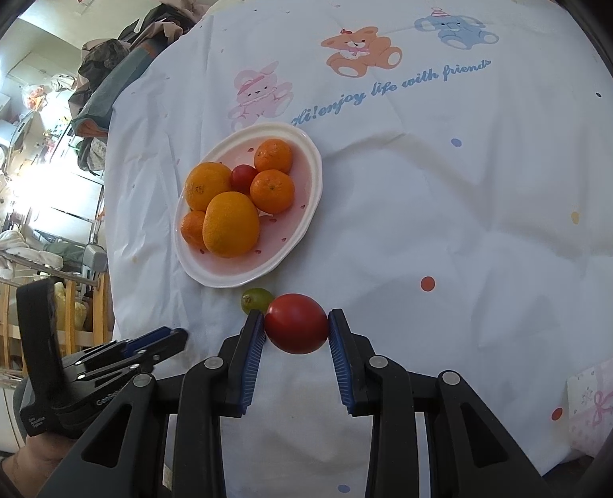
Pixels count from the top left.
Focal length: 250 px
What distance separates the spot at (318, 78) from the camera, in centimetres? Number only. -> 27.0
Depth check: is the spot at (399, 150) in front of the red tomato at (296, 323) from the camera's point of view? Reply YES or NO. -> NO.
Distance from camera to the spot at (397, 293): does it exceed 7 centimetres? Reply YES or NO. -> YES.
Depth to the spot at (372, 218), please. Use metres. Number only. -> 0.198
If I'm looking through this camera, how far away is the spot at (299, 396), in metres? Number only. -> 0.176
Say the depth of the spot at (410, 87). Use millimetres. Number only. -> 210
